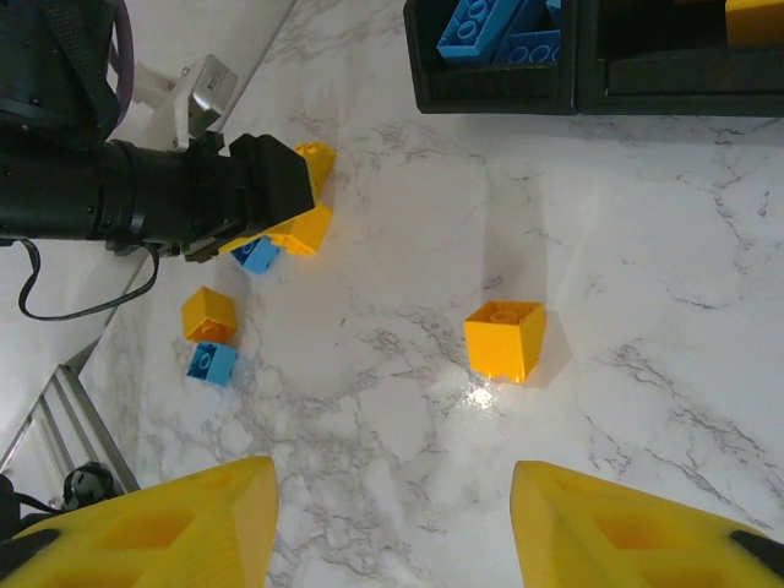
### Straight-line check: does the blue lego at pixel x=213, y=360 lie more than 20 inches from the fingertips?
No

### Relative to the blue brick at pixel x=472, y=36, where is the blue lego at pixel x=213, y=360 along the camera's left/right, up/down and forward/back axes? Measure in inches.
7.6 inches to the left, 8.6 inches down, 2.9 inches forward

### Relative position in the image: is the yellow lego at pixel x=505, y=331 right or left of the blue lego at pixel x=213, y=360?
Right

### which way does the blue brick at pixel x=472, y=36 move in the image to get to the yellow lego at pixel x=505, y=331, up or down?
Down

### The blue lego at pixel x=213, y=360 is the goal; which way does the yellow lego at pixel x=505, y=331 move relative to the camera: farther or closer?
Farther

